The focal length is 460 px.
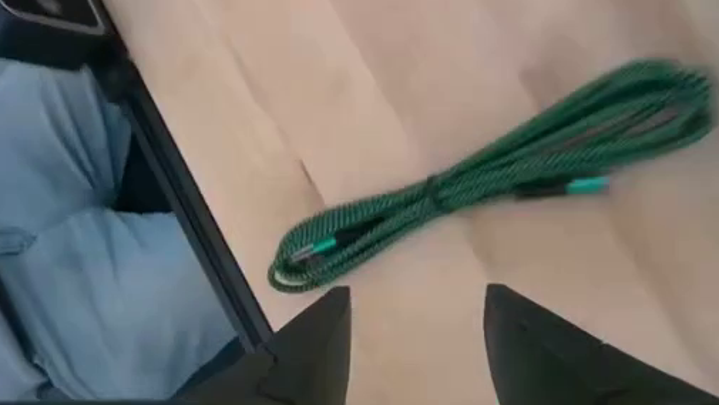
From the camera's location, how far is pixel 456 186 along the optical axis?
170mm

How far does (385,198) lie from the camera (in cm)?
18.6

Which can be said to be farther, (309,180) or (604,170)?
(309,180)

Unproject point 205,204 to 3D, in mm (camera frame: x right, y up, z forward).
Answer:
(-78, -1, 238)

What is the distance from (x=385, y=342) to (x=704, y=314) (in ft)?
0.40

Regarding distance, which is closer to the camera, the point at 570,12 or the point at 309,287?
the point at 570,12

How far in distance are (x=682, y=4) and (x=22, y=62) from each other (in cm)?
26.8

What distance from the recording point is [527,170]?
15.8 cm

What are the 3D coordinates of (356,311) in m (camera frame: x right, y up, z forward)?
(-0.001, -0.049, 0.207)

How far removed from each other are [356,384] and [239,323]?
0.219 feet

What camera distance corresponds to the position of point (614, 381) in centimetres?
6.1

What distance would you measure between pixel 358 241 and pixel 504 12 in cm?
10.2

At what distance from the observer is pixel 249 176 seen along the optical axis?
225 mm

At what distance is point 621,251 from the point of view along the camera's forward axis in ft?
0.53

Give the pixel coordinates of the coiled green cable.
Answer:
(496, 180)

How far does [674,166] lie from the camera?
0.15 metres

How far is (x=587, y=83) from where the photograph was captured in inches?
6.34
